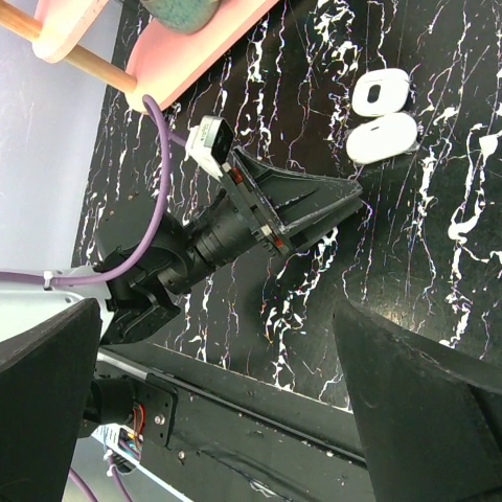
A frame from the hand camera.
What's the actual width across the charging case near x=383, y=89? Roughly is fine. 0.05 m
what depth is the charging case near x=383, y=89 at
Roughly is fine. 0.39 m
